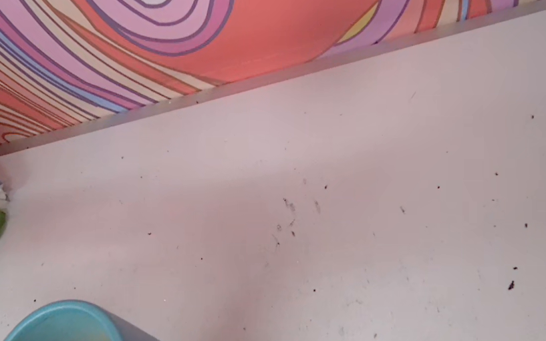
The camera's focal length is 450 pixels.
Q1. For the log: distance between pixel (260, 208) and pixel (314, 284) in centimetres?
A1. 9.6 cm

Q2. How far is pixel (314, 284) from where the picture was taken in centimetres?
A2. 39.8 cm

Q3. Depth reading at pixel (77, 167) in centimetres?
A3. 53.5 cm

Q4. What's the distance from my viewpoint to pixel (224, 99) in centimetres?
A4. 55.0 cm

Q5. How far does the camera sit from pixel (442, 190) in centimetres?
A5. 43.1 cm

